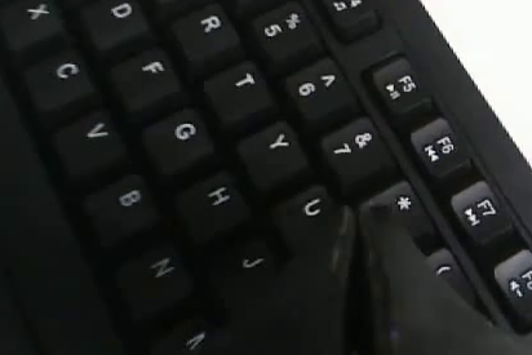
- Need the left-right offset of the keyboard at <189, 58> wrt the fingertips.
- left 4.2 cm
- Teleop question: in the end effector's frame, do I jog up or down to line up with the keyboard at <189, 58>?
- up
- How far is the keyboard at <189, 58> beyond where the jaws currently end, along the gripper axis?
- 5.8 cm
